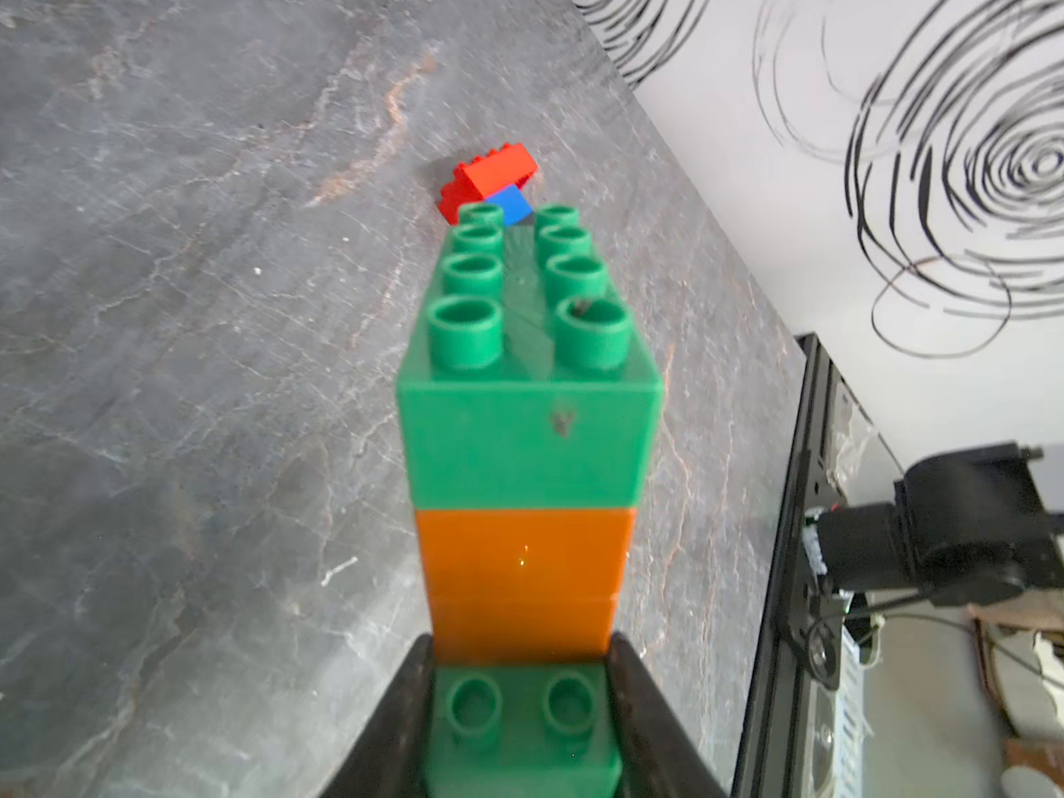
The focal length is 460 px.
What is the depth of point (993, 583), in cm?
29.3
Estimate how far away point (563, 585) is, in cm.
6.9
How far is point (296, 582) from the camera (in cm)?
16.8
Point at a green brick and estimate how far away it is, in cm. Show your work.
Position in the image: (520, 734)
Endpoints: (429, 730), (613, 730)
Apparent span = 613 - 429 = 184 px
Actual span ≈ 2.9 cm
Depth = focal length * actual span / apparent span = 460 * 2.9 / 184 = 7.2 cm
